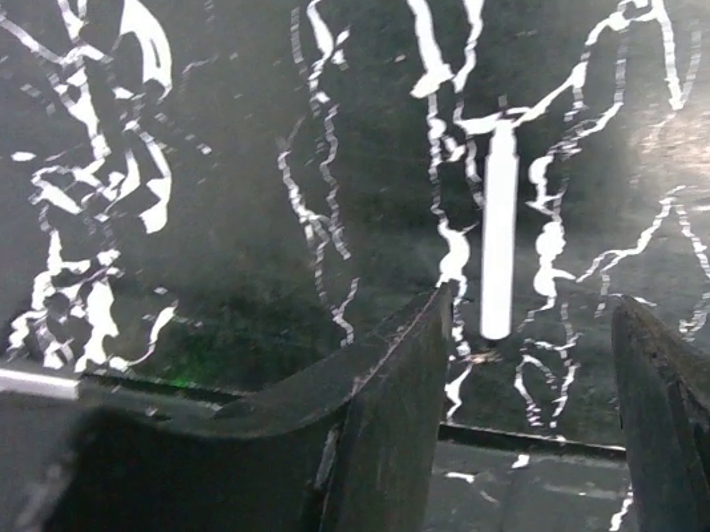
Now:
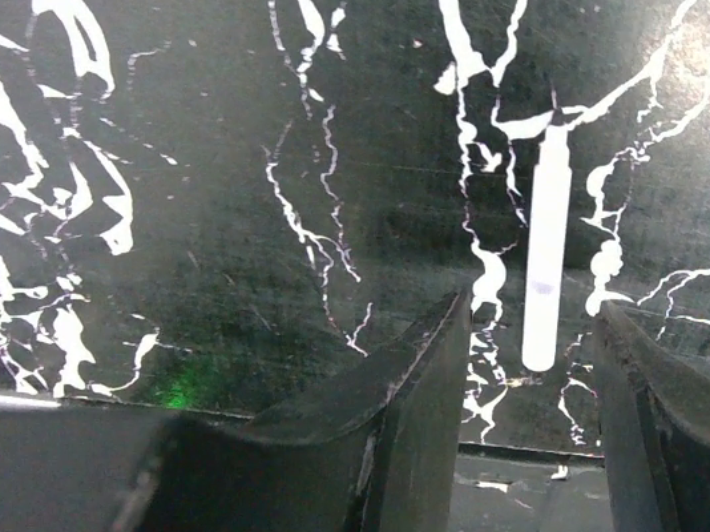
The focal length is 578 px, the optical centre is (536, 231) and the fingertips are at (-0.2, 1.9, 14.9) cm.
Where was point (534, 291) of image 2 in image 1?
[490, 268]
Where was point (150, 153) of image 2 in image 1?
[191, 143]
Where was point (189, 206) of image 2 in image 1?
[215, 189]
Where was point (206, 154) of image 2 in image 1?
[234, 145]
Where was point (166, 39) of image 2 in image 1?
[215, 53]
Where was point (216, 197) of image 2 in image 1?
[237, 181]
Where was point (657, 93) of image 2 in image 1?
[581, 98]
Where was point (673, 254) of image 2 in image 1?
[604, 235]
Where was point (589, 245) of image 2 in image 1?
[534, 226]
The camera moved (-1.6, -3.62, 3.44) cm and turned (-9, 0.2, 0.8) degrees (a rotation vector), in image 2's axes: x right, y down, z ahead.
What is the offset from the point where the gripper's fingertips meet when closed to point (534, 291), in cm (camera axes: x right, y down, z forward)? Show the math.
Same point in image 1: (490, 268)
Lens distortion: small
With the camera's turn undone = (490, 268) rotated by (9, -0.2, -0.8) degrees = (488, 178)
Disparity in y = 178 - 291 = -113 px
Pixels from centre = 178 - 231 = -53 px
Depth = (focal length · move down - pixels from centre · move ahead) / disparity = (578 · (-3.62) - (-53) · 3.44) / (-113) = (-2092.36 - (-182.32)) / (-113) = -1910.04 / (-113) = 16.9 cm
Right of the camera = (x - centre x) · depth / focal length = (534 - 536) · 16.9 / 578 = -0.1 cm
Down from the camera = (y - centre y) · depth / focal length = (291 - 231) · 16.9 / 578 = 1.8 cm
From the fingertips = (right, down, depth) - fingertips = (-0.1, 1.8, 16.9) - (-0.2, 1.9, 14.9) = (0.1, -0.1, 2.0) cm
Between the fingers? maybe
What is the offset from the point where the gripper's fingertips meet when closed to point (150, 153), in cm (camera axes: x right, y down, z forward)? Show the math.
Same point in image 1: (191, 143)
Lens distortion: small
With the camera's turn undone = (191, 143) rotated by (9, -0.2, -0.8) degrees = (174, 52)
Disparity in y = 52 - 153 = -101 px
Pixels from centre = 52 - 231 = -179 px
Depth = (focal length · move down - pixels from centre · move ahead) / disparity = (578 · (-3.62) - (-179) · 3.44) / (-101) = (-2092.36 - (-615.76)) / (-101) = -1476.6 / (-101) = 14.6 cm
Right of the camera ≈ -9.9 cm
Down from the camera ≈ -2.0 cm
From the fingertips = (right, down, depth) - fingertips = (-9.9, -2.0, 14.6) - (-0.2, 1.9, 14.9) = (-9.7, -3.9, -0.3) cm
Between the fingers? no
